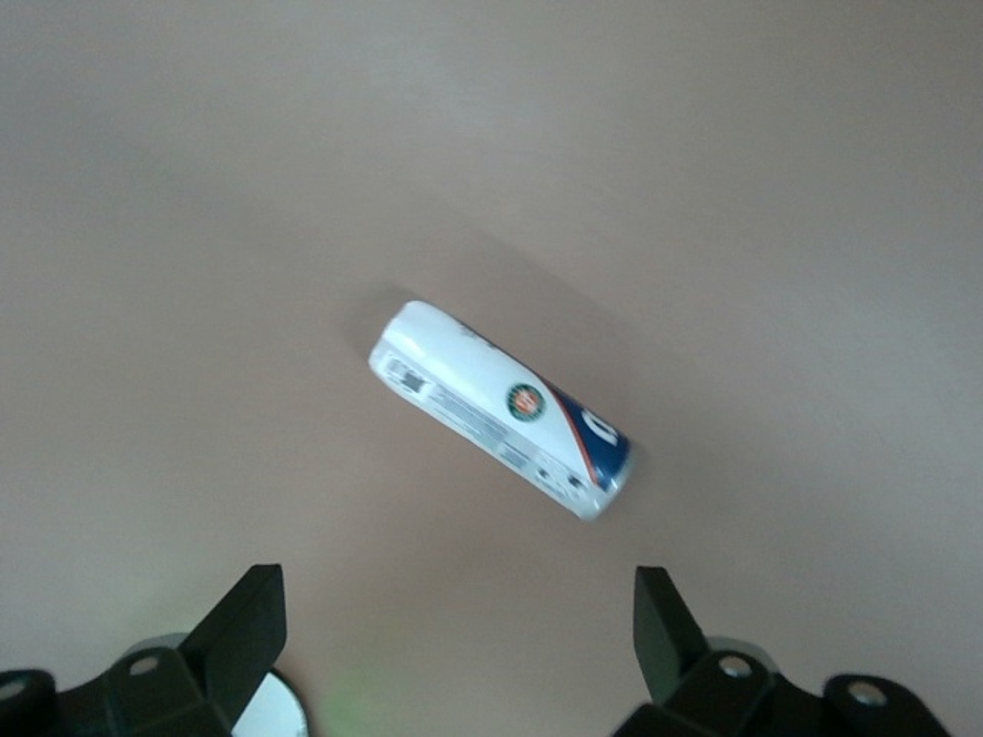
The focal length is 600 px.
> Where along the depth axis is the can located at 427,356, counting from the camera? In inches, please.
roughly 17.2 in
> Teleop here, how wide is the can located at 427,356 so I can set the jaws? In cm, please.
roughly 7.2 cm
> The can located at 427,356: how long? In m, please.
roughly 0.217 m
